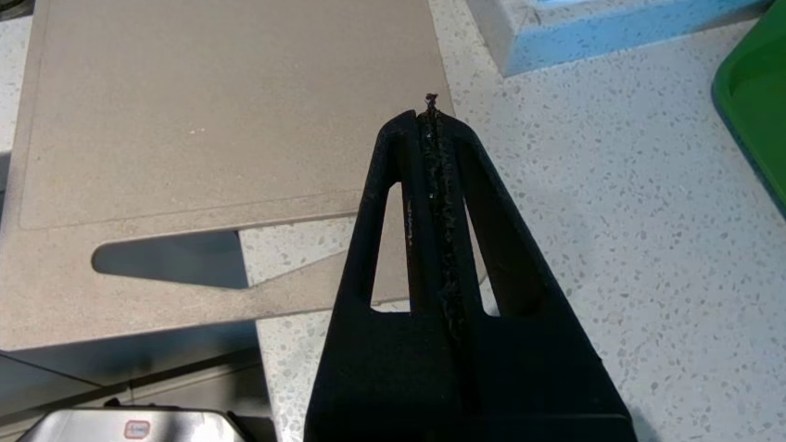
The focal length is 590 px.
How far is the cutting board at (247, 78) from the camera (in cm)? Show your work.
Physical size ≈ 25.1 cm
Edge pixels: (19, 100), (442, 61)
Size in the image = √((442 − 19)² + (100 − 61)²) = 425 px
Distance = focal length × physical size / size in the image = 590 × 25.1 / 425 = 34.8 cm
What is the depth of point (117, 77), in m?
0.351
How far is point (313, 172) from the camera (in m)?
0.319
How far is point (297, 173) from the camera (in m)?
0.320
